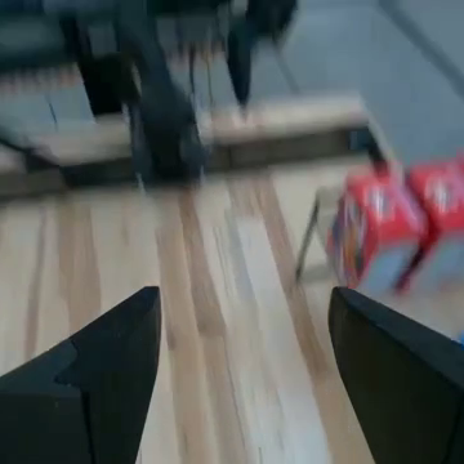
<question>How far am I from the box seen at <374, 239>, measured at the fingertips?
[a] 6 in [b] 11 in [c] 3 in</question>
<answer>b</answer>
